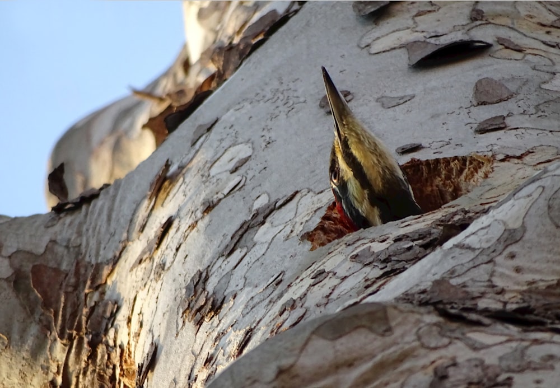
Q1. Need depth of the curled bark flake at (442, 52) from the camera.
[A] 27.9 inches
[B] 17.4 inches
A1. [A]

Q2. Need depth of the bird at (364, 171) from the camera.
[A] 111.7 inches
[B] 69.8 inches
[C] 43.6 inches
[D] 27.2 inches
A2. [D]

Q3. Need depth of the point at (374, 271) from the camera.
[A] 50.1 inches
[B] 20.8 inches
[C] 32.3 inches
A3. [B]

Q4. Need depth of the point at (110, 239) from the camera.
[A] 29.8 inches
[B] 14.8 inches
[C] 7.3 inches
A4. [A]

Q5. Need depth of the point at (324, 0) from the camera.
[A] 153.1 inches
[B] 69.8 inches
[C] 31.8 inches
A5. [C]

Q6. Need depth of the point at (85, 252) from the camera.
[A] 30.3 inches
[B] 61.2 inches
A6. [A]

